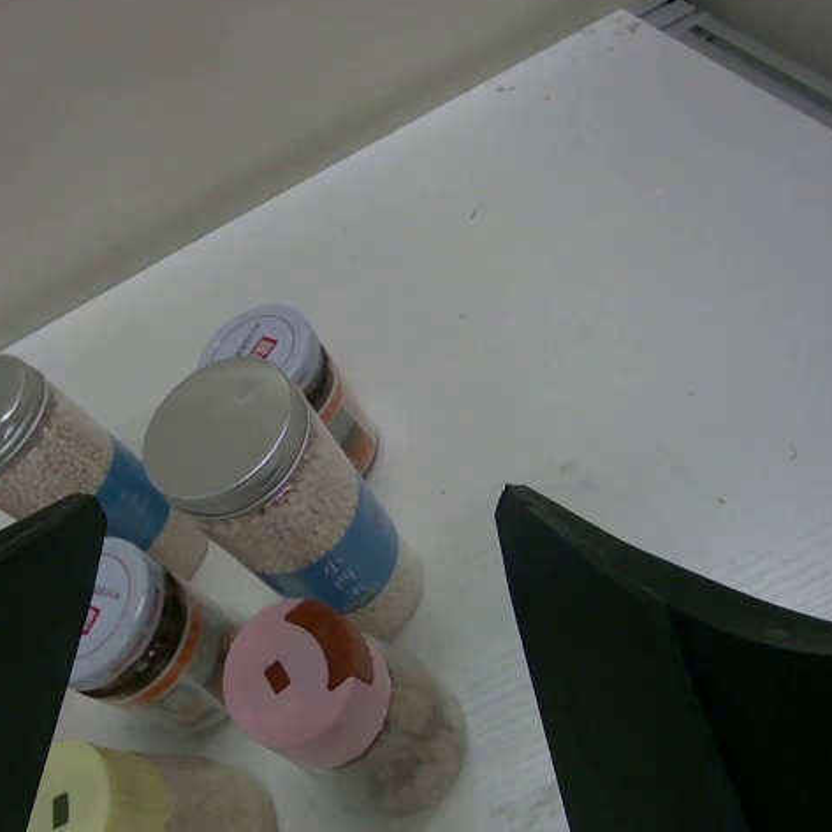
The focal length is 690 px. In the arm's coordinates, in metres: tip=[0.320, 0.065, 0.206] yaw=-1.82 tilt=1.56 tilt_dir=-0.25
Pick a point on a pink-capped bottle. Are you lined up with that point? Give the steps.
Pink-capped bottle: pixel (315, 690)
Spot straight below the gripper: (502, 726)
Gap right in the picture: about -0.033 m
Gap up in the picture: about -0.011 m, ignoring height (the point only appears above the landing spot because of the viewpoint)
Picture right, in the arm's axes = (cos(yaw), sin(yaw)) = (cos(-1.82), sin(-1.82)) = (-0.247, -0.969)
Picture up, in the arm's axes = (-sin(yaw), cos(yaw)) = (0.969, -0.247)
Move = gap right * picture right + gap up * picture up = -0.033 * (-0.247, -0.969) + (-0.011) * (0.969, -0.247) = (-0.003, 0.035) m
Goal = tip + move = (0.320, 0.065) + (-0.003, 0.035) = (0.317, 0.100) m
Distance to move = sqrt((-0.003)^2 + 0.035^2) = 0.035 m
Lined up (within 0.02 m)? 0.035 >= 0.02, so no
